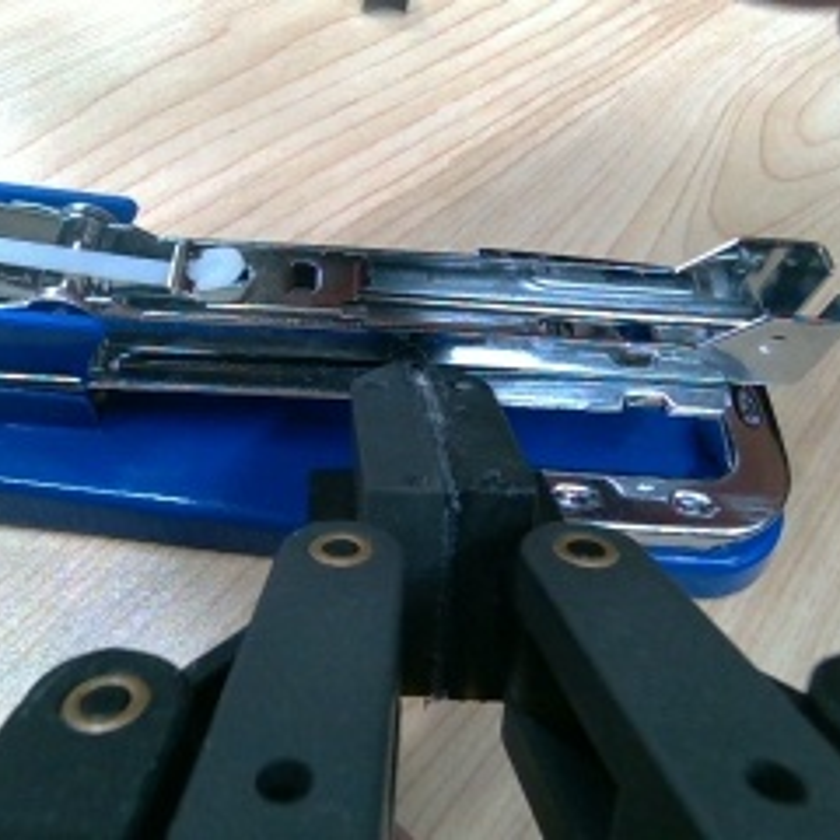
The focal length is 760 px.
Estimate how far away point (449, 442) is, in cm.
7.9
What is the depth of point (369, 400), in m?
0.09
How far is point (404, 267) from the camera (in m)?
0.11
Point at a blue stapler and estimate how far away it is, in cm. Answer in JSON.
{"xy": [152, 358], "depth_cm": 10.5}
